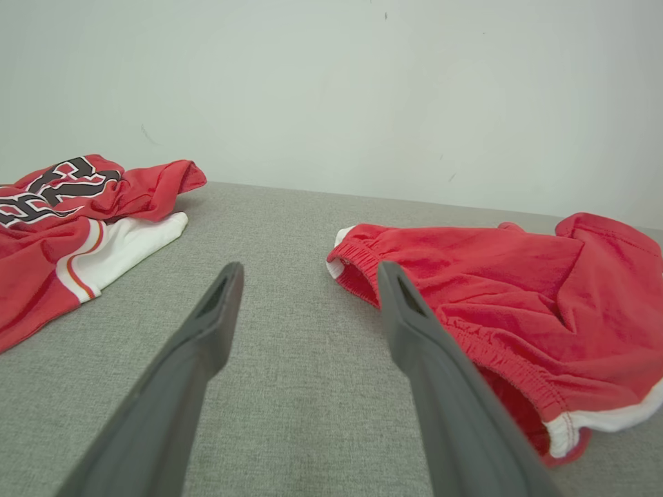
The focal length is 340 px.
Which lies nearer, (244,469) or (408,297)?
(408,297)

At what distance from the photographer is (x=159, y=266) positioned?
0.847 feet

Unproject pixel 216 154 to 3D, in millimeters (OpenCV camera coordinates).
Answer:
(-202, -165, 577)

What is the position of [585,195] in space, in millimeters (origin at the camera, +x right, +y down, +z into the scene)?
(476, -101, 659)

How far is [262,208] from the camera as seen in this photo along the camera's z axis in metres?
0.370

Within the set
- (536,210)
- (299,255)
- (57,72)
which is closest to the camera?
(299,255)

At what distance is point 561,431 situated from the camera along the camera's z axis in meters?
0.163

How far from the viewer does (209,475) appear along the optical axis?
0.152 meters

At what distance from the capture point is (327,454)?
16.8cm

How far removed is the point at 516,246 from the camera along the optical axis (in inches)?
10.58

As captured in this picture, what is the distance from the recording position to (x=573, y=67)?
55.3 cm

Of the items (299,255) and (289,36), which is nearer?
(299,255)

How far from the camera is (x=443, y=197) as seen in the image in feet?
2.118

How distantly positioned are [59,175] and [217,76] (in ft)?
1.052

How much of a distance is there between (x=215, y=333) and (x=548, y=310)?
222mm

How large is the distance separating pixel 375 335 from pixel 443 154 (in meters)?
0.470

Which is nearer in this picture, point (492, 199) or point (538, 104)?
point (538, 104)

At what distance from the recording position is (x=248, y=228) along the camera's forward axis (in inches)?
12.79

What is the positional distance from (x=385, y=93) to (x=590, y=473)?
0.525m

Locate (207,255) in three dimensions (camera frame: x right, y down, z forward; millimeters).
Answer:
(-104, 6, 278)

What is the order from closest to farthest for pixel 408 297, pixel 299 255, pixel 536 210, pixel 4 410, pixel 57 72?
1. pixel 408 297
2. pixel 4 410
3. pixel 299 255
4. pixel 57 72
5. pixel 536 210

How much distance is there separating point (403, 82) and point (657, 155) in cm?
49.3

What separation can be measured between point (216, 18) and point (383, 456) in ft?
1.913
